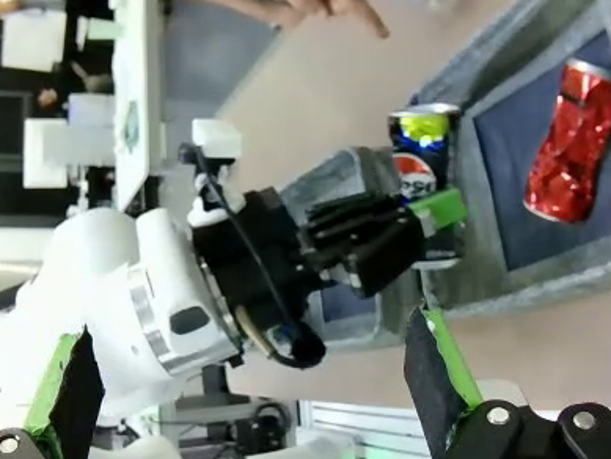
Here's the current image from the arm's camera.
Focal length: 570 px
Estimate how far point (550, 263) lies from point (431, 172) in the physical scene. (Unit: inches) I get 6.9 inches.
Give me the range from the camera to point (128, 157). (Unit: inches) It's about 87.6 inches away.
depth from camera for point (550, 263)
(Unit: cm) 48.2 centimeters, roughly.
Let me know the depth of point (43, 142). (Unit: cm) Around 502.6 centimeters.
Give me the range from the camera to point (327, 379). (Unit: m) Its depth is about 0.852 meters.
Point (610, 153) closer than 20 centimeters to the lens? no
